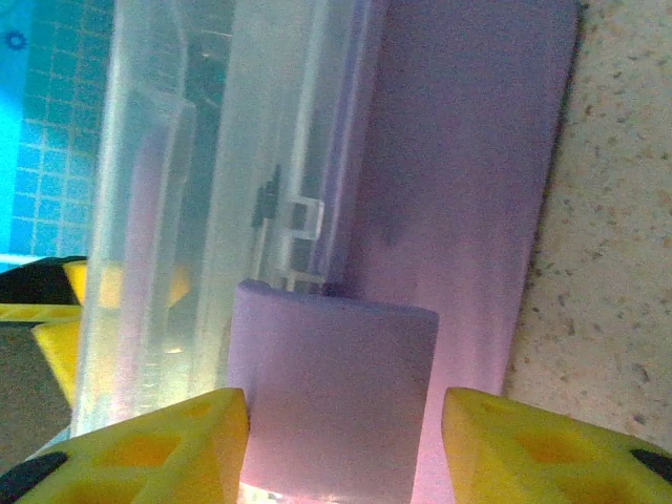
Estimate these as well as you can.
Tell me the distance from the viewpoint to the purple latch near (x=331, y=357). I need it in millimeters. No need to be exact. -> 90 mm
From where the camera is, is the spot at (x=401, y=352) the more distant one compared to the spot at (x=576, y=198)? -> nope
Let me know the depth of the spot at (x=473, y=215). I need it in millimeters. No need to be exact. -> 123 mm
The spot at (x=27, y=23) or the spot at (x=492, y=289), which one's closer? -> the spot at (x=492, y=289)
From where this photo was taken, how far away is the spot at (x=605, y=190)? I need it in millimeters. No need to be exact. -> 111 mm
